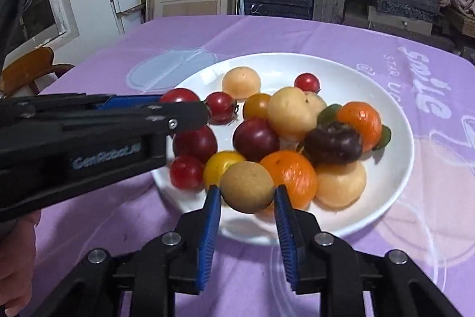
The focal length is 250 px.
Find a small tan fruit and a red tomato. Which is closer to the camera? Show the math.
Small tan fruit: pixel (242, 82), depth ~ 28.1 cm
Red tomato: pixel (186, 169), depth ~ 18.4 cm
Depths: 18.4 < 28.1
Closer to the camera: red tomato
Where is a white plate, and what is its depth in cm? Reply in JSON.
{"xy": [342, 84], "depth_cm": 28.5}
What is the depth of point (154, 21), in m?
0.68
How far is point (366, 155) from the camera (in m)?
0.22
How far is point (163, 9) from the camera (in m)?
1.33
